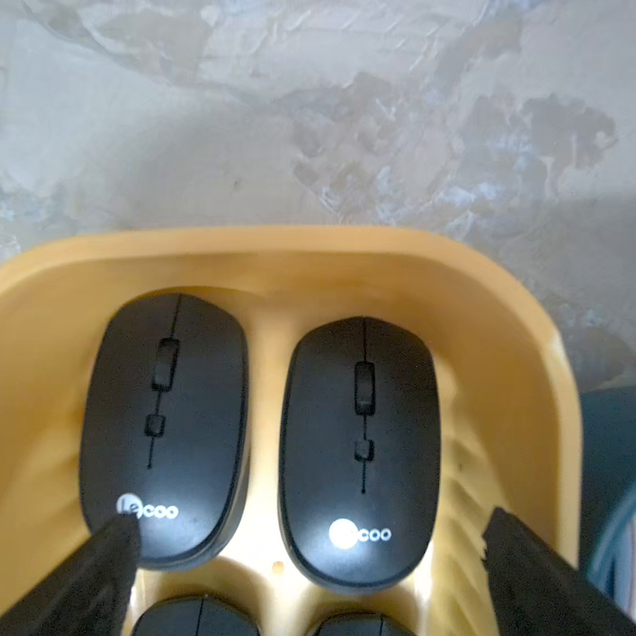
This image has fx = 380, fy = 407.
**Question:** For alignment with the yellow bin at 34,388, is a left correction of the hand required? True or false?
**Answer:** true

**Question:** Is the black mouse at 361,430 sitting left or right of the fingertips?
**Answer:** right

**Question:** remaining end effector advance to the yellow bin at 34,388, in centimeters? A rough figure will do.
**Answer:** 4

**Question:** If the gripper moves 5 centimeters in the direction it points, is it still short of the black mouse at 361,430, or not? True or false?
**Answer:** false

